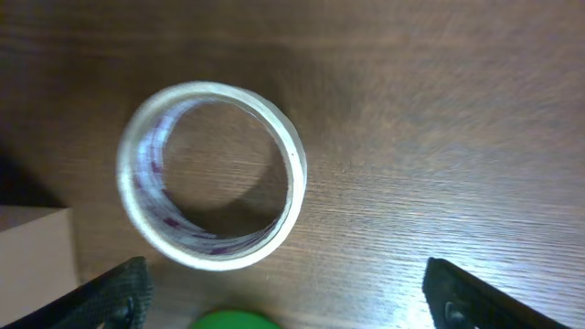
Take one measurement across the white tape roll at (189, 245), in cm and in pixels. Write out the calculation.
Actual size ≈ 9.4 cm
Edge pixels: (187, 265), (232, 87)
Size in the image = sqrt((232 - 187)^2 + (265 - 87)^2) = 184 px
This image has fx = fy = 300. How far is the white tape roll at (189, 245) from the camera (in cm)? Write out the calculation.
Distance = focal length * actual size / size in the image = 300 * 9.4 / 184 = 15.3 cm
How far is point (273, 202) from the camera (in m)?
0.16
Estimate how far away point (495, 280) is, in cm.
15.5
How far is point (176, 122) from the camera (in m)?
0.16
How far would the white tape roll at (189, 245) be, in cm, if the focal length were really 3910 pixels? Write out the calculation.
Distance = focal length * actual size / size in the image = 3910 * 9.4 / 184 = 199.8 cm
